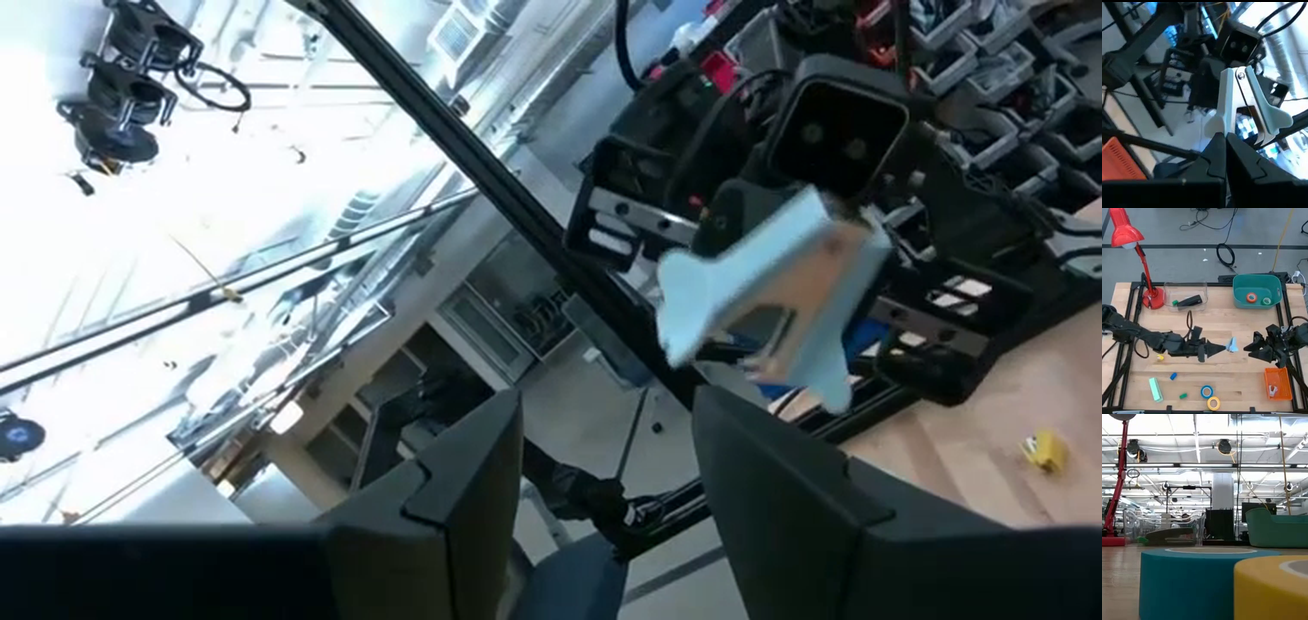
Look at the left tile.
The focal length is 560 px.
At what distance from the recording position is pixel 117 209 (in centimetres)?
299.7

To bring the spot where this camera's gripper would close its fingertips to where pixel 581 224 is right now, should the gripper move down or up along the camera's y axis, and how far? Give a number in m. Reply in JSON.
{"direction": "up", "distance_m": 0.060}

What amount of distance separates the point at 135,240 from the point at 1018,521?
4048mm

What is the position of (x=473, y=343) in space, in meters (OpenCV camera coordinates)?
(-0.816, 0.304, 5.760)

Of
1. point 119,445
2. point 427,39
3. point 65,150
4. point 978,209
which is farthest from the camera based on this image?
point 119,445

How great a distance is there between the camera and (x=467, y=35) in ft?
13.500

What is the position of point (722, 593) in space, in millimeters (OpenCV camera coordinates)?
(592, 981, 1950)

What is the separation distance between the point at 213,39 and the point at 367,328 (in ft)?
11.074

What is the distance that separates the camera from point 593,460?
379.7 cm

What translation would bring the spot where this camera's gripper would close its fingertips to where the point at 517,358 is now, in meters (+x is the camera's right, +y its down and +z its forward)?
(-0.384, 0.427, 5.654)

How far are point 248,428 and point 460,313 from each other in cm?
238.5

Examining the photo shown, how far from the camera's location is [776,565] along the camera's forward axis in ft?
0.245

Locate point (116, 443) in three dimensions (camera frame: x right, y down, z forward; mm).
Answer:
(-3787, 1120, 4786)

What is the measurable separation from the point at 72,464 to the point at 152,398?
0.705 metres

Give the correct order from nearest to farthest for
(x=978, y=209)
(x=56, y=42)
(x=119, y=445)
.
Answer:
(x=978, y=209) < (x=56, y=42) < (x=119, y=445)

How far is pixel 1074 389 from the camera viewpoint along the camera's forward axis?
499 mm

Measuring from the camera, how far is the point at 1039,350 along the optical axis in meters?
0.564

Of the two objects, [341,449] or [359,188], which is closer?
[359,188]

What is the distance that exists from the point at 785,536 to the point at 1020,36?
7.965ft

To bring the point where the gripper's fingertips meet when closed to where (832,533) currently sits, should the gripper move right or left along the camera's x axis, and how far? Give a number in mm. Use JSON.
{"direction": "right", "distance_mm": 21}

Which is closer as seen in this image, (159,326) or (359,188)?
(159,326)

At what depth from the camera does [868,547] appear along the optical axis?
0.056 meters

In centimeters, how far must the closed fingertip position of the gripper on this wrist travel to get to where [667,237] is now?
15.3

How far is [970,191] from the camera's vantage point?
553 mm

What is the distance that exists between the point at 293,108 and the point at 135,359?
7.732 ft

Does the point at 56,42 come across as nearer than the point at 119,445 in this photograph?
Yes

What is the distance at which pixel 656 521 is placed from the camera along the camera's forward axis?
0.825 m
